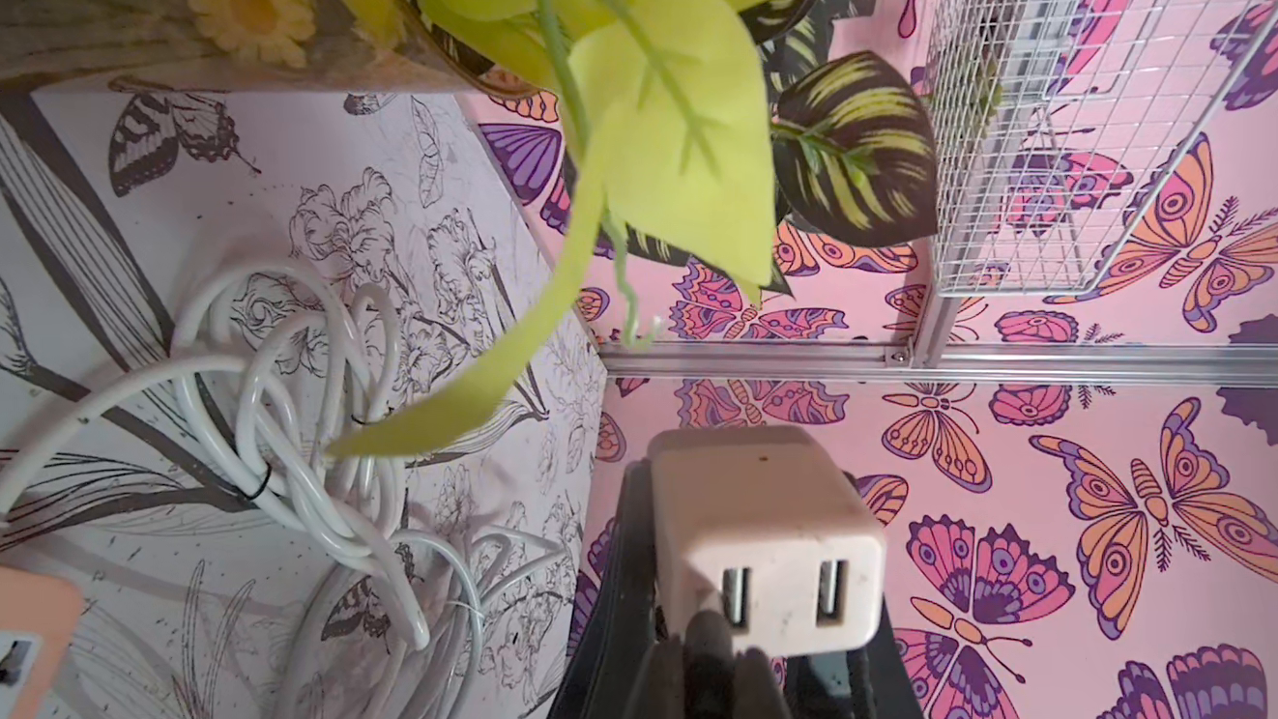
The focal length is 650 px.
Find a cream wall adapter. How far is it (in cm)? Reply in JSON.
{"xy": [767, 541], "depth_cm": 11.4}
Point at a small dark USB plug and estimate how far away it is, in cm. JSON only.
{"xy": [709, 628], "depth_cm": 9.8}
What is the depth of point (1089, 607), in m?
0.669
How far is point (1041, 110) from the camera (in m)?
0.496
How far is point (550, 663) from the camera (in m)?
0.637
